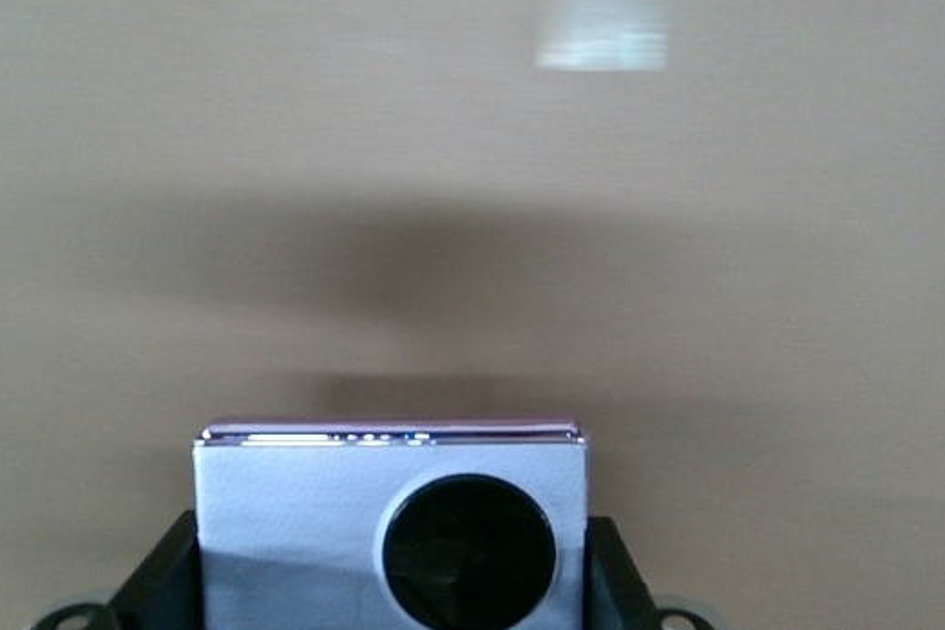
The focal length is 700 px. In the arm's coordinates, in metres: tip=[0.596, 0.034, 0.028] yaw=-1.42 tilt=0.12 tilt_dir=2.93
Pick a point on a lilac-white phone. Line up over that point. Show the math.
Lilac-white phone: at (393, 529)
Spot straight below the gripper: (398, 537)
Offset right in the image: about 0.002 m
Offset up in the image: about 0.021 m
Image right, in the arm's axes = (cos(yaw), sin(yaw)) = (cos(-1.42), sin(-1.42)) = (0.150, -0.989)
Image up, in the arm's axes = (-sin(yaw), cos(yaw)) = (0.989, 0.150)
Move = offset right * image right + offset up * image up = 0.002 * (0.150, -0.989) + 0.021 * (0.989, 0.150) = (0.021, 0.001) m
Goal = tip + move = (0.596, 0.034) + (0.021, 0.001) = (0.617, 0.035) m
Length of the move = sqrt(0.021^2 + 0.001^2) = 0.021 m
Lined up before moving (within 0.02 m)? 0.021 >= 0.02, so no
